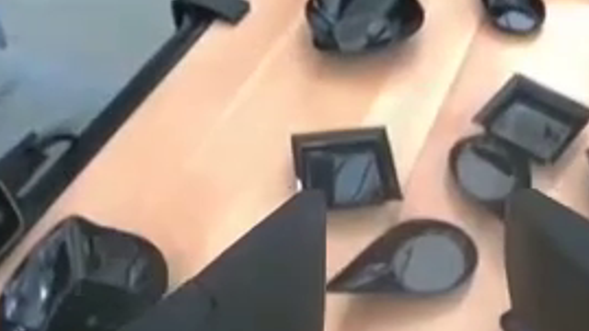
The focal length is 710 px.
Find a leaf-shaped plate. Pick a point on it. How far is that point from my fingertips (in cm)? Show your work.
Where the fingertips would meet: pixel (424, 221), depth ≈ 10.9 cm
Leaf-shaped plate: pixel (406, 261), depth ≈ 39.8 cm
Ahead = object depth - fingertip depth = 39.8 - 10.9 = 28.9 cm
Right of the fingertips ≈ 1.8 cm
Down from the fingertips ≈ 7.2 cm
Straight-line distance = √(ahead² + right² + down²) = √(28.9² + 1.8² + 7.2²) = 29.8 cm
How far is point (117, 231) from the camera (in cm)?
39.5
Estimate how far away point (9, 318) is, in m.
0.351
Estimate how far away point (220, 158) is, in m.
0.466
